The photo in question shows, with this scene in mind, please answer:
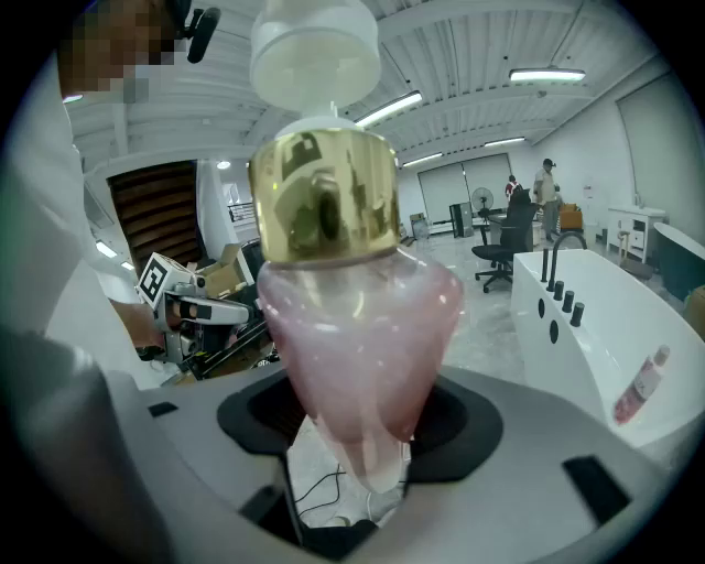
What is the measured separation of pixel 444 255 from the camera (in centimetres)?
343.6

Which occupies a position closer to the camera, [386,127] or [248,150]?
[248,150]

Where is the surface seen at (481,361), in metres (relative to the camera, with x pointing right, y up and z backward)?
(0.897, -0.572, -0.953)

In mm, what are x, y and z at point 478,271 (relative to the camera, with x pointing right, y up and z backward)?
(1870, 151, -2207)

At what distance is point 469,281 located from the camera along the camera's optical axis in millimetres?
2027

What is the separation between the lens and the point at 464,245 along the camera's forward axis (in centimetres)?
367.2

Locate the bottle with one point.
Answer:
(354, 318)

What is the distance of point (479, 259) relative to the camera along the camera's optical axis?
2.589 m

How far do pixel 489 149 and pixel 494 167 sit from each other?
2.091 ft

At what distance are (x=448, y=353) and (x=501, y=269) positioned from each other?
4.497 ft

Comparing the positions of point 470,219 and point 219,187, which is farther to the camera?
point 470,219

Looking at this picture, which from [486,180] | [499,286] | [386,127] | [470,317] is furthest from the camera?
[486,180]

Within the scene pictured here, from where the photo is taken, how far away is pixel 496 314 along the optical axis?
1303mm

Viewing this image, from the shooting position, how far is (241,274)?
2.000 m

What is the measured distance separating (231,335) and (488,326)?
5.639ft

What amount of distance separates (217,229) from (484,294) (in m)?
3.638

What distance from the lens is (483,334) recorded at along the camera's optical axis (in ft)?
3.836

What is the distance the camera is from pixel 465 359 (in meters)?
1.036
